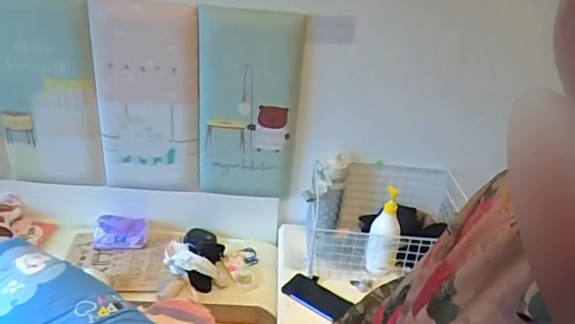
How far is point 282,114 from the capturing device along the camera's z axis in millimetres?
1222

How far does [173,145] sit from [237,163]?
0.171m

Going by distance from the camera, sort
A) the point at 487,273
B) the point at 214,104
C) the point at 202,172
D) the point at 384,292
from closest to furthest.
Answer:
the point at 487,273, the point at 384,292, the point at 214,104, the point at 202,172

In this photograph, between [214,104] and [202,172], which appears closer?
[214,104]

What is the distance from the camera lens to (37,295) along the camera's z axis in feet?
2.606

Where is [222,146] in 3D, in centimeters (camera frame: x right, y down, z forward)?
(-16.7, -3.9, 123.3)

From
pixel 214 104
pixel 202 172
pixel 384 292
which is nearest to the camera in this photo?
pixel 384 292

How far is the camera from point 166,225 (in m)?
1.359

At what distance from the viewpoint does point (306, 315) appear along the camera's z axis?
105.8cm

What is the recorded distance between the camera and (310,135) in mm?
1363

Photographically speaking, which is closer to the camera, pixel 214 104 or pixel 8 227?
pixel 214 104

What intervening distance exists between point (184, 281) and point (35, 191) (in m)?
0.527

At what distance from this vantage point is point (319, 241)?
3.785 ft

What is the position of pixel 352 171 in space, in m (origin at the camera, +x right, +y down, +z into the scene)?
(0.172, 0.024, 1.287)

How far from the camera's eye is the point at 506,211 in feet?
0.875

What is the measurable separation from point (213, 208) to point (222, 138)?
0.219m

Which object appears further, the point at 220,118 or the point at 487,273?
the point at 220,118

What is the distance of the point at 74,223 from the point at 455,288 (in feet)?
4.341

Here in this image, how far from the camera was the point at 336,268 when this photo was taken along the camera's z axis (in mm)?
1177

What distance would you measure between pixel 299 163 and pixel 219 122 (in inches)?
10.15

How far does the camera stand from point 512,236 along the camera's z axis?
243 millimetres

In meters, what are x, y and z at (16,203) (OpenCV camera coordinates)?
(-0.760, 0.115, 1.353)

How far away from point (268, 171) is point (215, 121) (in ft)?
0.637
